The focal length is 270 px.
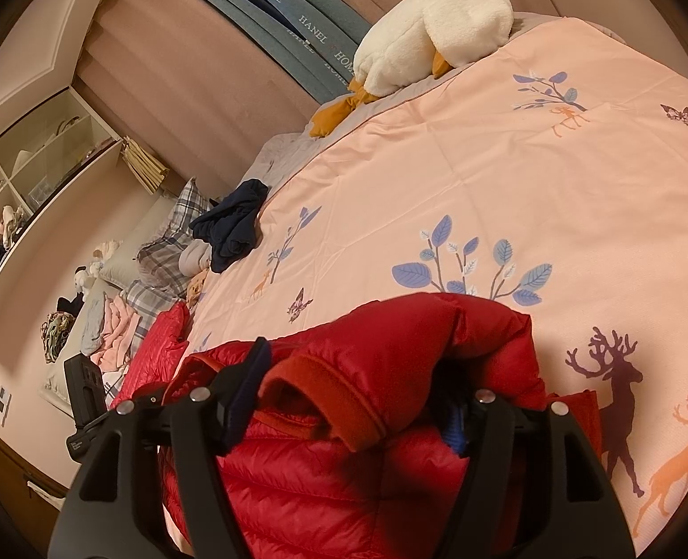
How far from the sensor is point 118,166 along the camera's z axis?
1.32 metres

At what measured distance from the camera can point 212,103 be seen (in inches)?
44.47

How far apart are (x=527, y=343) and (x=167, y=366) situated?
2.797ft

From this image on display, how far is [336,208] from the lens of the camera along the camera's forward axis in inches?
20.40

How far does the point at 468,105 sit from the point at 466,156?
0.18 m

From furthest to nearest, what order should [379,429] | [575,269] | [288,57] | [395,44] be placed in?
[288,57]
[395,44]
[575,269]
[379,429]

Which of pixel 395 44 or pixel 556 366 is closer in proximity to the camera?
pixel 556 366

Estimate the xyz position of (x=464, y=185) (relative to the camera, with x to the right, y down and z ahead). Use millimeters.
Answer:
(146, -113, 292)

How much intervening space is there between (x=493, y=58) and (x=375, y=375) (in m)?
0.60

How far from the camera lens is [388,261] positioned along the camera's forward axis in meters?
0.31

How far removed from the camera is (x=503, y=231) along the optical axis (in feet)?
0.72

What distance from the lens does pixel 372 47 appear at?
19.82 inches

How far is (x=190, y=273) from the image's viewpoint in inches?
40.19

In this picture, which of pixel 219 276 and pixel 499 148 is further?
pixel 219 276

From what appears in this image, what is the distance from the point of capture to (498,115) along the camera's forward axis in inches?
12.29

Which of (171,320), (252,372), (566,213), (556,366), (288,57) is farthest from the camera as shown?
(288,57)

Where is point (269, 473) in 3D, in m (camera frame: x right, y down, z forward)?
(-0.041, 0.109, 0.120)

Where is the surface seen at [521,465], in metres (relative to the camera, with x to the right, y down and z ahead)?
(0.055, 0.059, 0.057)

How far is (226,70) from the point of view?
97.7cm

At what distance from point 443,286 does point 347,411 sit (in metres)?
0.19

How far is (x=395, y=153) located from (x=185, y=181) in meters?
1.65

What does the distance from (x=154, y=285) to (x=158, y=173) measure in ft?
2.63
